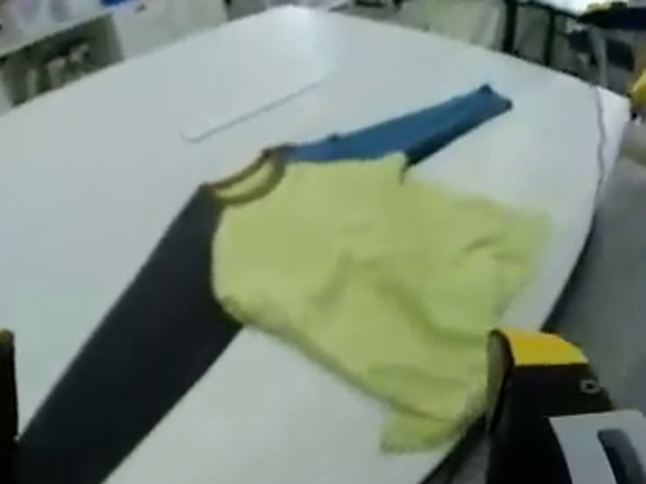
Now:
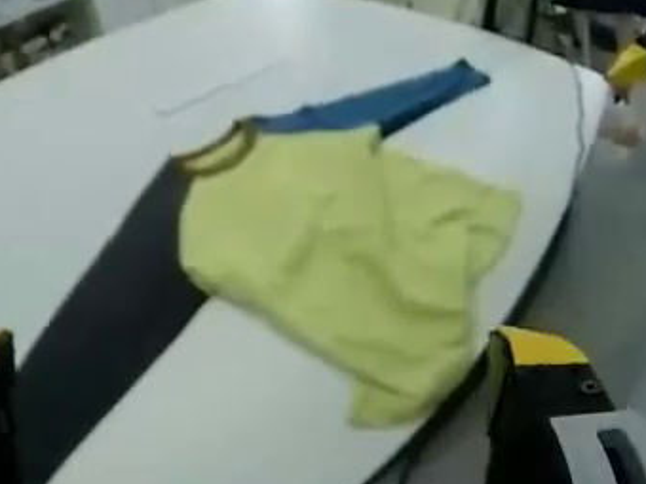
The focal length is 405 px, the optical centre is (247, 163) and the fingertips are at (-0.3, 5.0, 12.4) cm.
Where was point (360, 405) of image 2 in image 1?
[392, 430]
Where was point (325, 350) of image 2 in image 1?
[358, 377]
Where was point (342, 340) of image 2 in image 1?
[376, 368]
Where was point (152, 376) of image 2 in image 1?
[188, 403]
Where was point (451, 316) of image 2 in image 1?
[480, 341]
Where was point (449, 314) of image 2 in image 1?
[478, 339]
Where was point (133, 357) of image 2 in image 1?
[170, 385]
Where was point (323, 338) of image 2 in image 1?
[357, 366]
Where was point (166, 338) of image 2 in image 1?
[201, 366]
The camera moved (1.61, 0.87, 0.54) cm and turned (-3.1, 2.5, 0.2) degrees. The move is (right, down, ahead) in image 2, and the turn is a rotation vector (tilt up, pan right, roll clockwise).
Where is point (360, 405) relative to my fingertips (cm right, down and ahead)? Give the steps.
Same point in image 1: (392, 430)
Lens distortion: too large to triangulate
Depth ~ 25.8 cm
Right of the camera ~ 8.6 cm
Down from the camera ~ 18.4 cm
From the fingertips = (right, down, depth) - fingertips = (8.6, 18.4, 25.8) - (-0.3, 5.0, 12.4) = (8.9, 13.4, 13.4) cm
If I closed now, would that point be between the fingertips? no
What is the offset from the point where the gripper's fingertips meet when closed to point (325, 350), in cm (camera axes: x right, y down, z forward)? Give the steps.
Same point in image 1: (358, 377)
Lens distortion: too large to triangulate
Depth ~ 29.9 cm
Right of the camera ~ 6.4 cm
Down from the camera ~ 15.2 cm
From the fingertips = (right, down, depth) - fingertips = (6.4, 15.2, 29.9) - (-0.3, 5.0, 12.4) = (6.7, 10.2, 17.5) cm
If I closed now, would that point be between the fingertips? no
